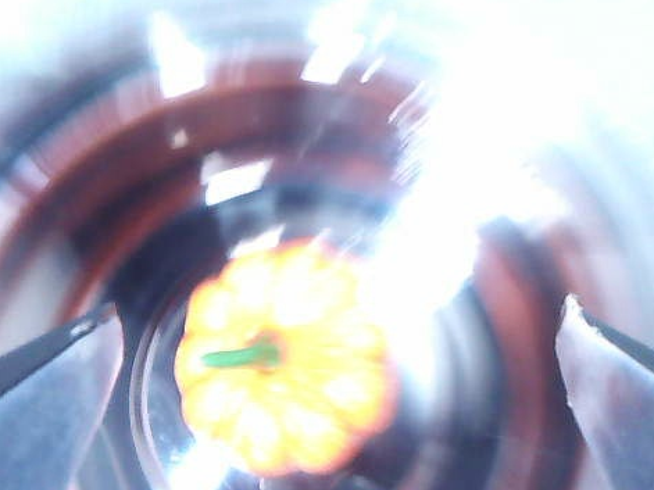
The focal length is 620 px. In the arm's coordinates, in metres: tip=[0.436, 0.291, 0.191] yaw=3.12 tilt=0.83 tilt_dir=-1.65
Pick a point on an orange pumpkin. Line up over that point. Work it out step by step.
Orange pumpkin: pixel (281, 356)
Where the gripper would land: (324, 384)
Offset right in the image: about -0.014 m
Offset up in the image: about 0.008 m
Image right, in the arm's axes = (cos(yaw), sin(yaw)) = (cos(3.12), sin(3.12)) = (-1.000, 0.022)
Image up, in the arm's axes = (-sin(yaw), cos(yaw)) = (-0.022, -1.000)
Move = offset right * image right + offset up * image up = -0.014 * (-1.000, 0.022) + 0.008 * (-0.022, -1.000) = (0.014, -0.008) m
Target = tip + move = (0.436, 0.291) + (0.014, -0.008) = (0.450, 0.283) m
Length of the move = sqrt(0.014^2 + (-0.008)^2) = 0.016 m
Lined up to begin with (within 0.02 m)? 0.016 < 0.02, so yes
